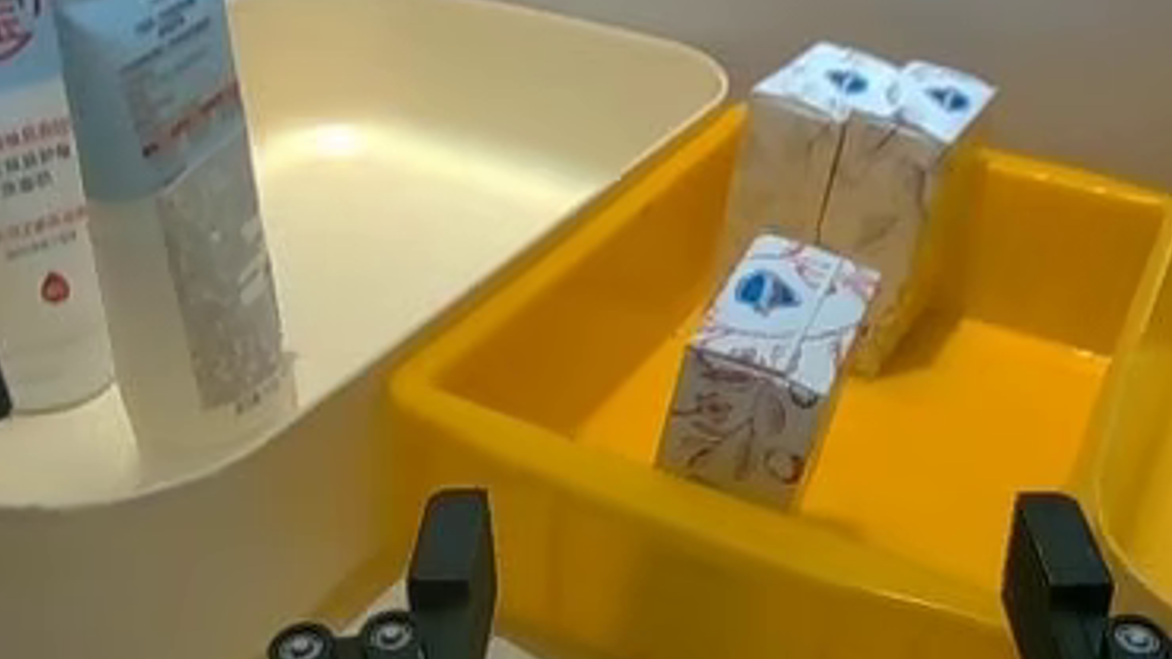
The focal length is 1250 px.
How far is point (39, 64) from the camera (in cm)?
38.5
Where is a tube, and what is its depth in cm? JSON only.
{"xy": [159, 125], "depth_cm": 32.2}
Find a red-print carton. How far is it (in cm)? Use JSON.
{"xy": [774, 343], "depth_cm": 29.1}
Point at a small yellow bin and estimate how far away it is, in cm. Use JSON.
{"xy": [844, 616], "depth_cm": 28.2}
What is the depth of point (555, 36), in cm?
55.8
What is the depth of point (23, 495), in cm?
38.7
